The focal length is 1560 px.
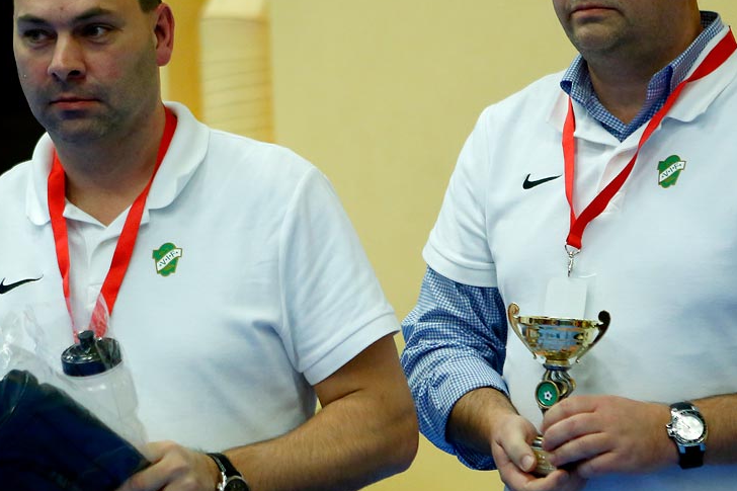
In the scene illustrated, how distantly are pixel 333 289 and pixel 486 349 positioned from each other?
0.40m

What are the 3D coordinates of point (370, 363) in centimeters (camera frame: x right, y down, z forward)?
(0, 15, 202)

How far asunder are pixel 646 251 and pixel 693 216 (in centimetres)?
8

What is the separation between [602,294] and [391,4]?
2968 millimetres

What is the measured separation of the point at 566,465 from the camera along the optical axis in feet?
6.55

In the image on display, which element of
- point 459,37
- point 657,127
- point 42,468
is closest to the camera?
point 42,468

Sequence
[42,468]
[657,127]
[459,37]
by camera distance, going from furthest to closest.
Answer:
1. [459,37]
2. [657,127]
3. [42,468]

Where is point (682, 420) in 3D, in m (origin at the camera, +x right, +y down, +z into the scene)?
(0.39, 0.22, 1.98)

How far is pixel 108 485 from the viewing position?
1820 mm

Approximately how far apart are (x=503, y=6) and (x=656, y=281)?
265 cm

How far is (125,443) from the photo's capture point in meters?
1.79

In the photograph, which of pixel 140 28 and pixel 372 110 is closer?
pixel 140 28

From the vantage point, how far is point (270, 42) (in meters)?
5.31

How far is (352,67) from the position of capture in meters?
5.05

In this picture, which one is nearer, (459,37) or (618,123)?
(618,123)

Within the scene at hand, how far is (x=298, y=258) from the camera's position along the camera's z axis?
2010 mm

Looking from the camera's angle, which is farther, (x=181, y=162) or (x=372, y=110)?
(x=372, y=110)

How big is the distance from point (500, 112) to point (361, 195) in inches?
108

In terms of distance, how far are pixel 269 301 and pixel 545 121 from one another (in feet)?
1.72

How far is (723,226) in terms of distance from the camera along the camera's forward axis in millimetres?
2029

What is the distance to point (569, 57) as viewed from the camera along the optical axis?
174 inches

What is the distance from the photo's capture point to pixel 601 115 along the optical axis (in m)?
2.19

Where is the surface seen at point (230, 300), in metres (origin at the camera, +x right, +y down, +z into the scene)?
(-0.18, 0.07, 2.00)
